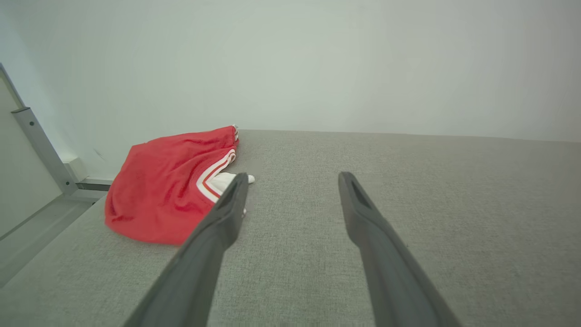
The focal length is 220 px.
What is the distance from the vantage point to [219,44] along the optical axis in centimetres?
58.3

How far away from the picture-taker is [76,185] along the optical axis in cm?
78.9

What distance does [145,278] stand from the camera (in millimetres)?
206

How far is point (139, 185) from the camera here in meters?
0.277

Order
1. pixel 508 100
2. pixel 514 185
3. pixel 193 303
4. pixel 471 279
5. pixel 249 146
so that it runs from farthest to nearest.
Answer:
pixel 508 100 → pixel 249 146 → pixel 514 185 → pixel 471 279 → pixel 193 303

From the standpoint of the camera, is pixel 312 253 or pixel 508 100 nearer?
pixel 312 253

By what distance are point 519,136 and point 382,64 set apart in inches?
18.50

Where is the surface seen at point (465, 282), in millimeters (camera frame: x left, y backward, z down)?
(-157, -195, 99)

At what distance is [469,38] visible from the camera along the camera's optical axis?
0.525 m

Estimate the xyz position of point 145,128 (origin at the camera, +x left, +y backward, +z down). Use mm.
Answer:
(483, -721, -148)

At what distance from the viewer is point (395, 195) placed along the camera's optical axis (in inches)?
11.21

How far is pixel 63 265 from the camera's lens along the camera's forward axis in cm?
22.2

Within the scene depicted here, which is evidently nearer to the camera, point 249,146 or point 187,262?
point 187,262

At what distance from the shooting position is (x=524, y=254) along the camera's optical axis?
0.697 ft

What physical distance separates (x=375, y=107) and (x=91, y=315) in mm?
678

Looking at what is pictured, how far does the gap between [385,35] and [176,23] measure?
1.761 ft

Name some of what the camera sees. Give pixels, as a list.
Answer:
- grey metal rail (41, 150)

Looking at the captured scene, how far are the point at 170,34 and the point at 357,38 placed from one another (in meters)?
0.491
